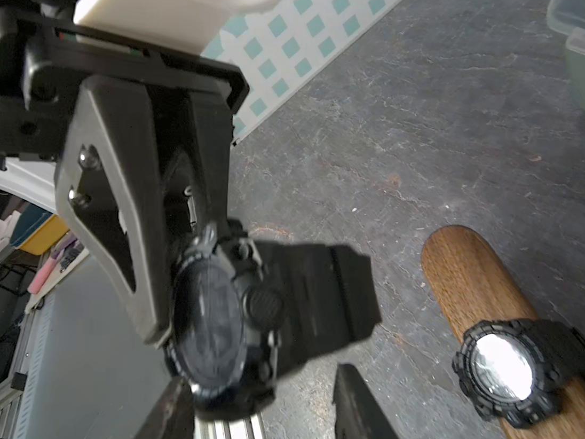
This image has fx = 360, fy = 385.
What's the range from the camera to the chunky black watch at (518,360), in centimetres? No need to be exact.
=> It's 21 cm away.
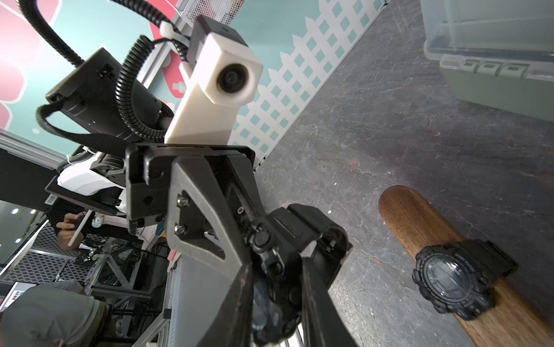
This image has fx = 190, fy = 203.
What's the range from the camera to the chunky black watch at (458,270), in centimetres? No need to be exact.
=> It's 17 cm away.
